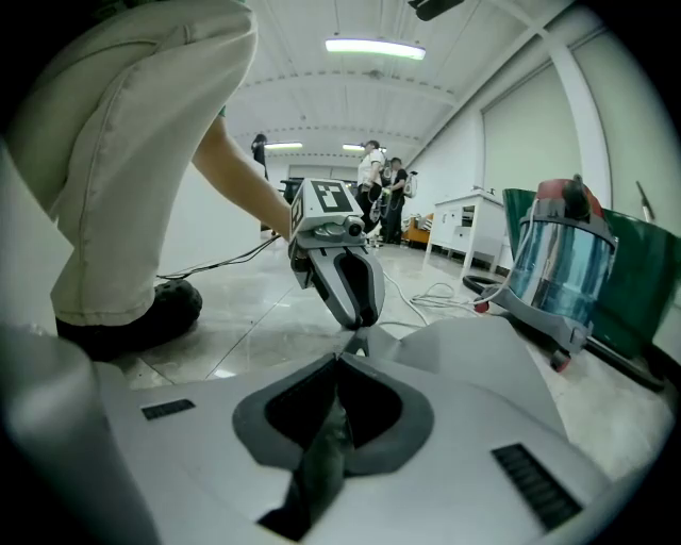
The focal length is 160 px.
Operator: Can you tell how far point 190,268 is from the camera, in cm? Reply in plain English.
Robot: From where the picture was taken, point 190,268 is about 52.1 centimetres away.
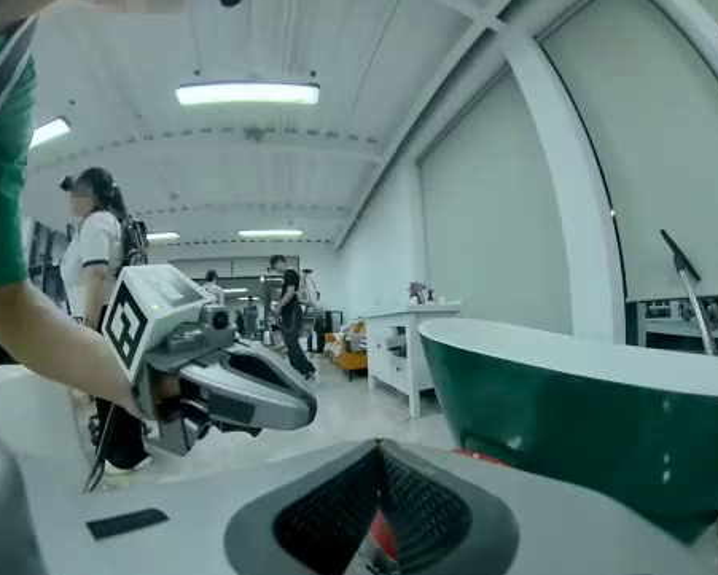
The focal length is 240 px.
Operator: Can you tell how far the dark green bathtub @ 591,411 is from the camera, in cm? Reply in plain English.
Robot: From where the picture was taken, the dark green bathtub @ 591,411 is about 34.3 centimetres away.
